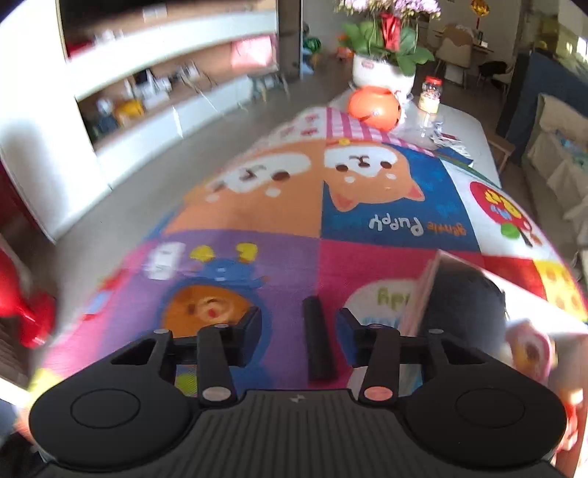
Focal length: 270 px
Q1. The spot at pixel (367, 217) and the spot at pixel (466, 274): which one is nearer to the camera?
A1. The spot at pixel (466, 274)

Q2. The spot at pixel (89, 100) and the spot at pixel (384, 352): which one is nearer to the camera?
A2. The spot at pixel (384, 352)

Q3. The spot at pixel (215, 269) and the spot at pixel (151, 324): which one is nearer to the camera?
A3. The spot at pixel (151, 324)

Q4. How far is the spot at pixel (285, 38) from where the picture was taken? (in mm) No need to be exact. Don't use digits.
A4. One thousand eight hundred ninety-five millimetres

